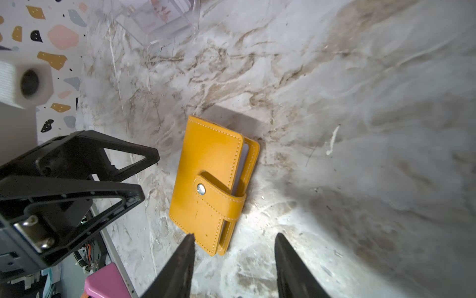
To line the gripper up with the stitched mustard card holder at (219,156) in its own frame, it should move 0.011 meters left and 0.020 meters up.
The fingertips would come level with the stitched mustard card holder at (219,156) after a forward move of 0.056 meters.
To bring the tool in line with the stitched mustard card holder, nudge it left.
